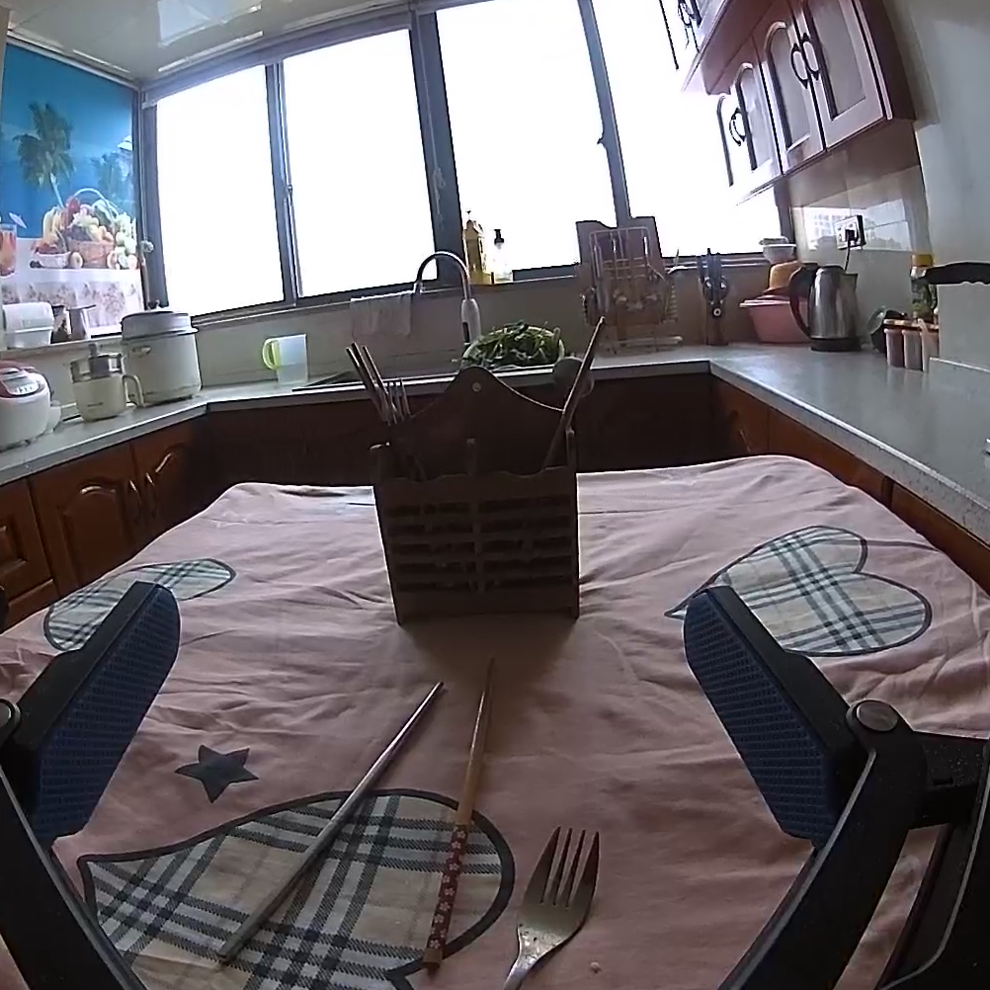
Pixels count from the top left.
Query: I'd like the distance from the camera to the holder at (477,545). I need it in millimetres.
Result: 433 millimetres
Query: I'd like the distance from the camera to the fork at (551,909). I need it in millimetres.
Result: 176 millimetres
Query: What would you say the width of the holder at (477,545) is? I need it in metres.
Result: 0.14 metres
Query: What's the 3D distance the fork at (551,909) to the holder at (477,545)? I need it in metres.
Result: 0.27 metres
